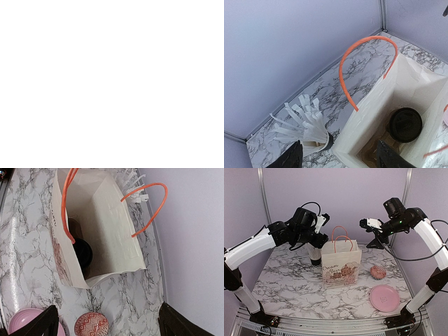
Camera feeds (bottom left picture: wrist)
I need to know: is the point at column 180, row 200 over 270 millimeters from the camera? yep
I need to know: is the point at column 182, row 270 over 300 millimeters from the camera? yep
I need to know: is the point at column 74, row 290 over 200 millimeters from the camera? yep
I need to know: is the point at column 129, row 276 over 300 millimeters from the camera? yep
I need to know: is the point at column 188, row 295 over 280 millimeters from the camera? yep
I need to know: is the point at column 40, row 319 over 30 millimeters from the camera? yep
